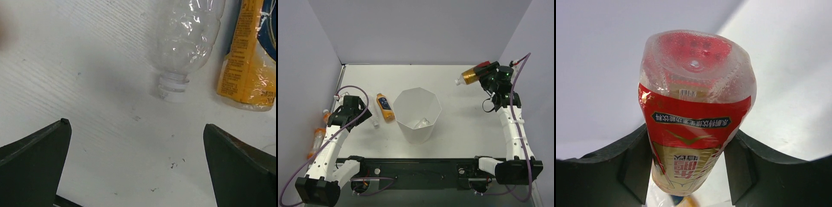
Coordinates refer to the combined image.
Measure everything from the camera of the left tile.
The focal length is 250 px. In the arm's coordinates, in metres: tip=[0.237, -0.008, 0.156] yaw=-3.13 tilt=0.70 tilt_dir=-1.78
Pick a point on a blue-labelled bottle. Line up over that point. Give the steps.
Blue-labelled bottle: pixel (261, 27)
Where the gripper would land: (119, 88)
Gap right in the picture ≈ 0.139 m
Gap up in the picture ≈ 0.068 m
Picture right, in the arm's axes = (cos(yaw), sin(yaw)) = (cos(-3.13), sin(-3.13)) = (-1.000, -0.012)
Picture up, in the arm's axes = (-sin(yaw), cos(yaw)) = (0.012, -1.000)
Move = gap right × picture right + gap up × picture up = 0.139 × (-1.000, -0.012) + 0.068 × (0.012, -1.000) = (-0.138, -0.070) m
Target = tip + move = (0.237, -0.008) + (-0.138, -0.070) = (0.099, -0.078) m
Distance to move = √((-0.138)² + (-0.070)²) = 0.155 m
Lined up before moving (within 0.02 m)? 0.155 ≥ 0.02, so no
